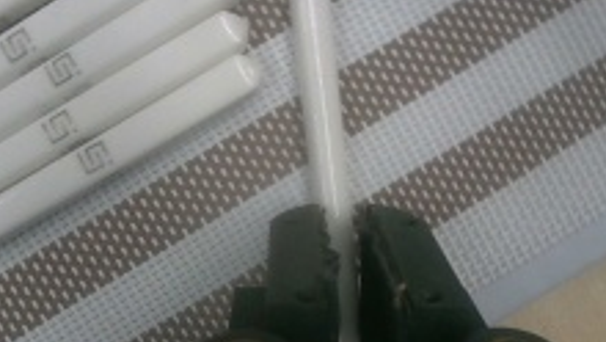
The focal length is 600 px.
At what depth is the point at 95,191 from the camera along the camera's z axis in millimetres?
108

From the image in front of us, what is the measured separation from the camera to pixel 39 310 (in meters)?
0.11

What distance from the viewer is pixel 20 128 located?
101mm

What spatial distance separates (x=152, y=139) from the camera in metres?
0.10

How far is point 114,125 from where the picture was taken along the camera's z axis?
4.05 inches

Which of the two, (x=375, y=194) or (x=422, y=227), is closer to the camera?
(x=422, y=227)

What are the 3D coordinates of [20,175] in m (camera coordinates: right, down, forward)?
(-0.049, 0.001, 0.102)

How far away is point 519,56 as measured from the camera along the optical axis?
11.6cm

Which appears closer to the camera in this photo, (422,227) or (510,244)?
(422,227)

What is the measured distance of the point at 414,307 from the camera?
70 millimetres

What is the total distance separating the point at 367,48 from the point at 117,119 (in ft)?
0.15

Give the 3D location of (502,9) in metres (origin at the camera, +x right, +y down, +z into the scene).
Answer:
(0.037, -0.030, 0.116)

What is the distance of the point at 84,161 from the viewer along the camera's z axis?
100 mm

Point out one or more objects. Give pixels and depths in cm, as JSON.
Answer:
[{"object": "striped mat", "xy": [585, 59], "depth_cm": 11.7}]

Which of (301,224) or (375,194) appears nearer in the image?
(301,224)

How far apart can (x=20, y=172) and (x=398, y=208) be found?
0.07 meters

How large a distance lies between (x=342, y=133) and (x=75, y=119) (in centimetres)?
4.7

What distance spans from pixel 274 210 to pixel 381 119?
0.03m
